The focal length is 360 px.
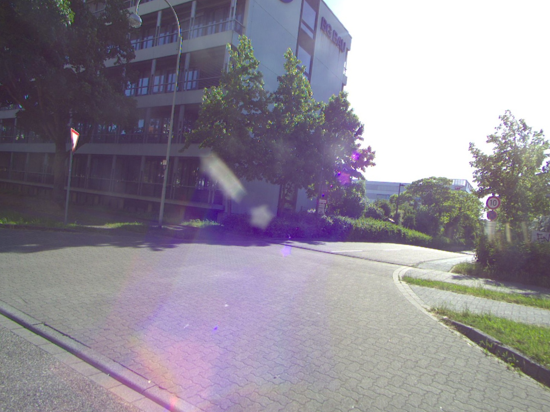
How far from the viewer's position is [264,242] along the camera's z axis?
1480 centimetres

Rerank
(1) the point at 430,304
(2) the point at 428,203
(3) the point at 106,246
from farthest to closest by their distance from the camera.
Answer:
(2) the point at 428,203 > (3) the point at 106,246 > (1) the point at 430,304

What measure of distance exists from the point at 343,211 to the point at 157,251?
20125mm

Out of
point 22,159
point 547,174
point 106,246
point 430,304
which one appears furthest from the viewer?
point 22,159

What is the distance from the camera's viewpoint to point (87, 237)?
1066 centimetres

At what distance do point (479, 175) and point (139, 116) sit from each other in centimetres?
1751

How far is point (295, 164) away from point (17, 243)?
1239cm

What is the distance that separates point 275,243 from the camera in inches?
576

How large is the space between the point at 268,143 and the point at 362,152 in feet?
26.8

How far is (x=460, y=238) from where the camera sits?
74.4 m

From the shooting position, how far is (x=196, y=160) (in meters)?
26.4

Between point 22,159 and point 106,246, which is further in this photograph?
point 22,159

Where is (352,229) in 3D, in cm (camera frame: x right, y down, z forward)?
(484, 141, 2203)

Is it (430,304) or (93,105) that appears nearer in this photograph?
(430,304)

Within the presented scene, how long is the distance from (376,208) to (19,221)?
86.6 feet

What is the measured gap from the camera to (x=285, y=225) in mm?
16660

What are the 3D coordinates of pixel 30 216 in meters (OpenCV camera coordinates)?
(-9.74, 0.41, 15.31)

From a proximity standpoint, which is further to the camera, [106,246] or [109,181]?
[109,181]

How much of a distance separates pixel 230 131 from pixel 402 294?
11.2 m

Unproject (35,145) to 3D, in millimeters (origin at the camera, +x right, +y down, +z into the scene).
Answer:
(-23875, -5785, 38419)

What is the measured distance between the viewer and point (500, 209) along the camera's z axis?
17.5 metres

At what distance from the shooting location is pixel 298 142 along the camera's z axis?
68.9 ft

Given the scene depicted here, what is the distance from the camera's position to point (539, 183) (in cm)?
1690
